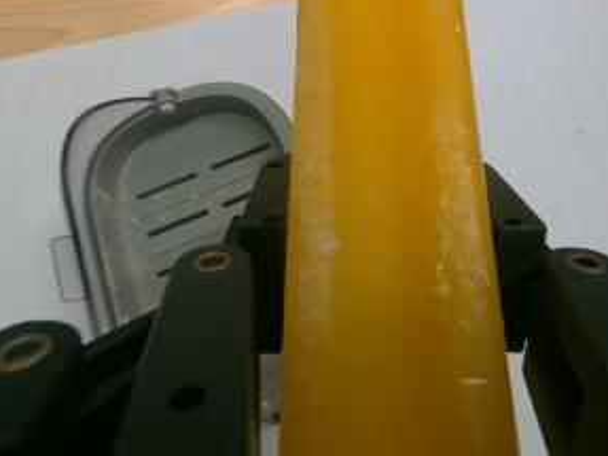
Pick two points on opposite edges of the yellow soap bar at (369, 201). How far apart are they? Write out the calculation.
True size ≈ 3.3 cm
Edge pixels: (291, 201), (486, 201)
Apparent size = 486 - 291 = 195 px
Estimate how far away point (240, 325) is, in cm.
6.3
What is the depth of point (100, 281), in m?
0.159
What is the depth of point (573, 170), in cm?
25.6
